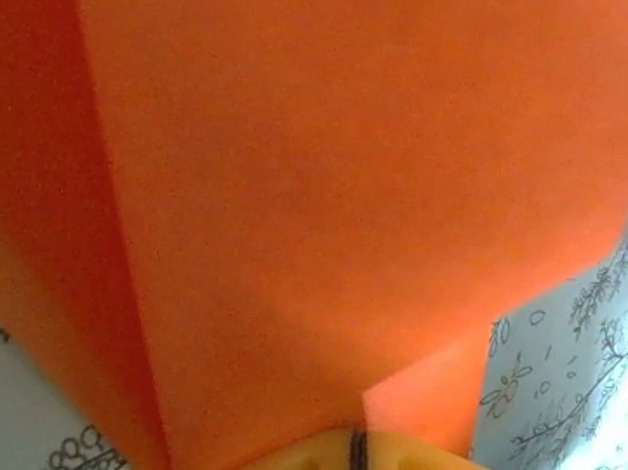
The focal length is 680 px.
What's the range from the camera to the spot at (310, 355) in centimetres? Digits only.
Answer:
8.2
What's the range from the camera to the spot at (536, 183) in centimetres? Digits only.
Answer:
11.1
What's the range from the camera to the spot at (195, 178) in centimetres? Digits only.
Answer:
6.4
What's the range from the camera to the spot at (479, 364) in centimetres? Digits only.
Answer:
11.5
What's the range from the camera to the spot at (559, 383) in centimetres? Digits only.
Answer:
15.3
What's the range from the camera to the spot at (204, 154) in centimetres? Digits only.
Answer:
6.4
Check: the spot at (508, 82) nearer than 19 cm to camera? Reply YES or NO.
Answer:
YES
